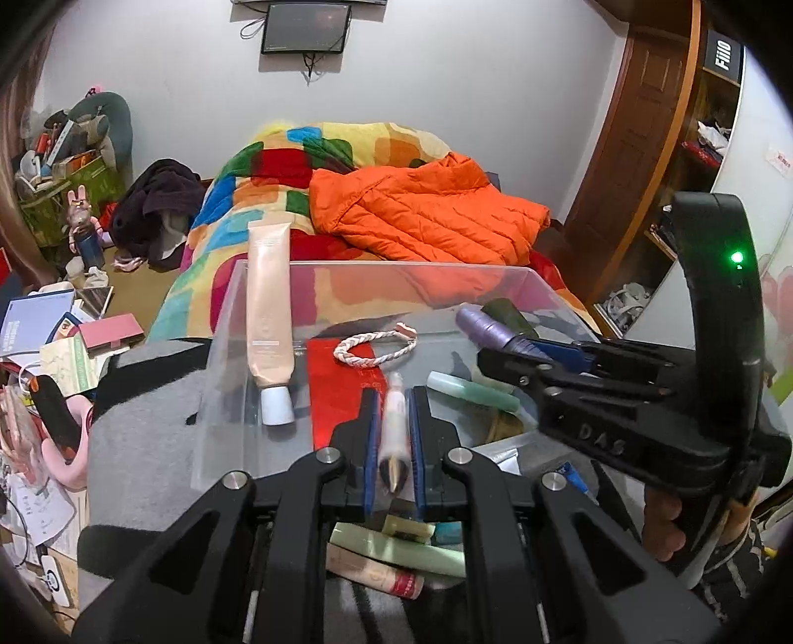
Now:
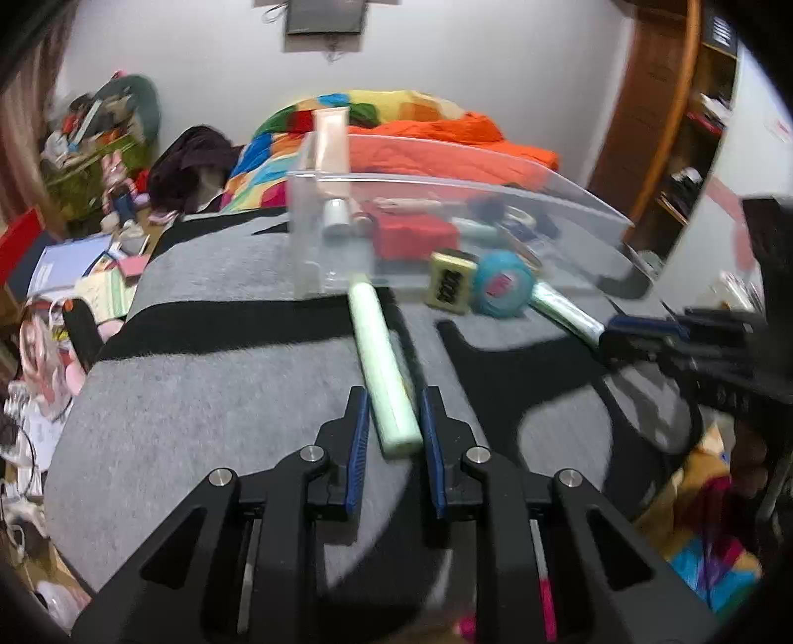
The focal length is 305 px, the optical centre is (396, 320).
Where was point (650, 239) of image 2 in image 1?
[637, 270]
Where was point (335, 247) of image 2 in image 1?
hidden
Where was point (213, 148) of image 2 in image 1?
[177, 190]
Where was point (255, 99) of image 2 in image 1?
[230, 122]
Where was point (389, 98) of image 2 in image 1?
[365, 133]
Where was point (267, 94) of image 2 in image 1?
[242, 117]
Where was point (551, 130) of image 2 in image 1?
[537, 154]
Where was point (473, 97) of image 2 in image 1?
[456, 119]
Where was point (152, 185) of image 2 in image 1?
[115, 230]
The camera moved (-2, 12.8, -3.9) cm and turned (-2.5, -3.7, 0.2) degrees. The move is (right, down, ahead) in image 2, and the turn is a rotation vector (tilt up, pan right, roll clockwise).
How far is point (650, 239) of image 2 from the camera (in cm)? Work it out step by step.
In image 1: (637, 270)
Lens distortion: too large to triangulate
Depth ~ 120.8 cm
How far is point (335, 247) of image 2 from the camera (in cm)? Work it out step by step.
In image 1: hidden, so can't triangulate
Depth ~ 16.4 cm
